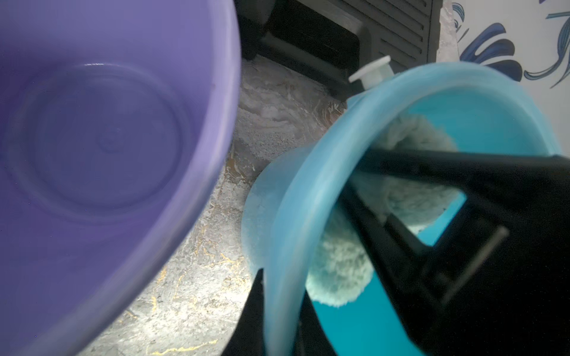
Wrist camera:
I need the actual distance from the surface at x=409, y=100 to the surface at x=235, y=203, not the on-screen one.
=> 20.6 cm
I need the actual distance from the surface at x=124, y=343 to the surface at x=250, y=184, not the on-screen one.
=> 18.9 cm
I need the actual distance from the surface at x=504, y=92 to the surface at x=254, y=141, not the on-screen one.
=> 21.0 cm
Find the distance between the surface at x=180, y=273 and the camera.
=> 21.2 cm
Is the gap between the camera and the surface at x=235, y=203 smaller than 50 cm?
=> Yes
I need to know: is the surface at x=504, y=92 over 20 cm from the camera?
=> No
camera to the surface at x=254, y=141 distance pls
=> 25.0 cm
